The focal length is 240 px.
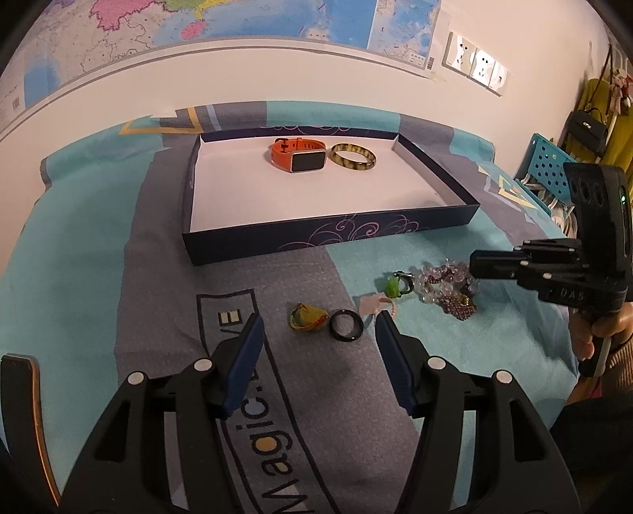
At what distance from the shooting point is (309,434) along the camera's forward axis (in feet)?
0.337

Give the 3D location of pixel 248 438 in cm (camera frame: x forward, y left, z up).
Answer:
(9.5, 3.6, -9.4)

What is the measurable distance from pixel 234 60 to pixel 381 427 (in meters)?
0.441

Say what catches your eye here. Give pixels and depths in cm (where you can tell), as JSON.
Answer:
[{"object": "tortoiseshell bangle", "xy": [353, 157]}, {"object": "dark blue box", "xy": [332, 237], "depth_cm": 18.9}, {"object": "blue perforated rack", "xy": [550, 162]}, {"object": "yellow-green charm", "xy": [306, 316], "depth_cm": 14.3}, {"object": "black ring", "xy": [347, 325]}, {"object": "orange watch", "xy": [299, 156], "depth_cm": 24.3}]

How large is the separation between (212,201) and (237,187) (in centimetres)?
3.1

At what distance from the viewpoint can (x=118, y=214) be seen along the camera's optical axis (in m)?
0.181

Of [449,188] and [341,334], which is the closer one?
[341,334]

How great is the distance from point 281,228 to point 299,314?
2.32 inches

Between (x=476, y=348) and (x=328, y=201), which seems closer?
(x=476, y=348)

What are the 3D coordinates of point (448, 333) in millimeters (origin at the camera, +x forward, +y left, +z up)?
(156, -96, -58)

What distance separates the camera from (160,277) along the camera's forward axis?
0.149m

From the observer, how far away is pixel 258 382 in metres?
0.118

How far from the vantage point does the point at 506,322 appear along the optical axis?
0.548 feet

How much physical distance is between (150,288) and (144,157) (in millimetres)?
237

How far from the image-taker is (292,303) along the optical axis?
157 millimetres

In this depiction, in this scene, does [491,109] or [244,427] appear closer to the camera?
[244,427]

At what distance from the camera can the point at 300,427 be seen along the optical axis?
0.344 feet

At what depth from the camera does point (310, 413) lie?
11.1 cm
